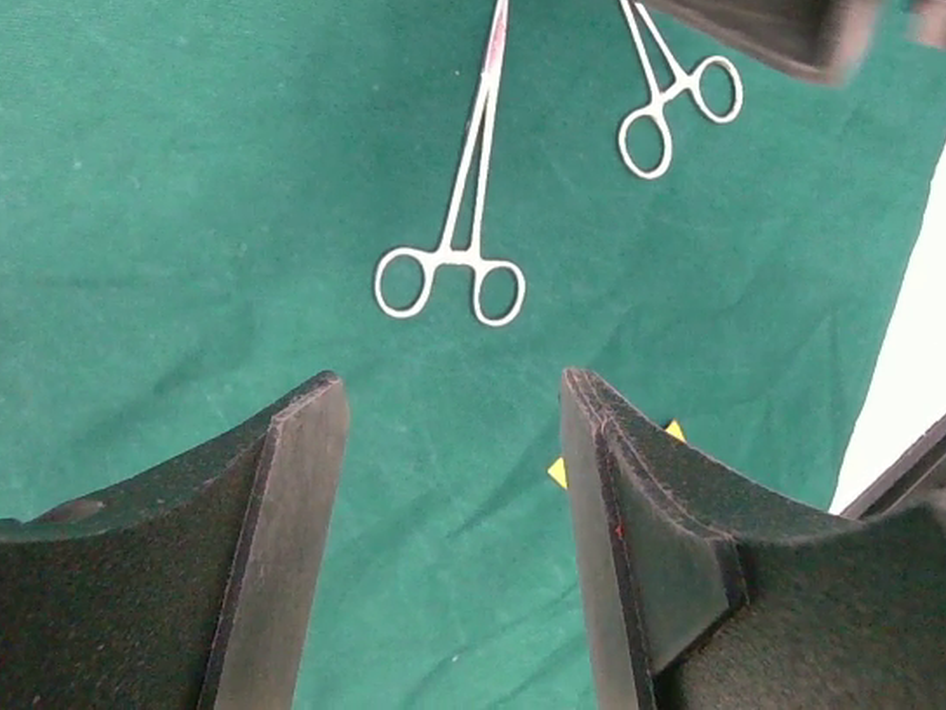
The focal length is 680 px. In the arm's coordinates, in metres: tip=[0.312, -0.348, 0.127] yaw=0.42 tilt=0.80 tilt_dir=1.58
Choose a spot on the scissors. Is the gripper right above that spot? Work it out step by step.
Scissors: at (446, 256)
Going straight down, the gripper lands at: (350, 309)
Gap right in the picture ≈ 0.036 m
Gap up in the picture ≈ 0.018 m
Picture right, in the arm's axes = (cos(yaw), sin(yaw)) = (cos(0.42), sin(0.42)) = (0.913, 0.408)
Picture up, in the arm's axes = (-sin(yaw), cos(yaw)) = (-0.408, 0.913)
Move = gap right · picture right + gap up · picture up = 0.036 · (0.913, 0.408) + 0.018 · (-0.408, 0.913) = (0.026, 0.031) m
Goal = tip + move = (0.312, -0.348) + (0.026, 0.031) = (0.338, -0.317) m
Length of the move = √(0.026² + 0.031²) = 0.040 m
Lined up (within 0.02 m)? 0.040 ≥ 0.02, so no
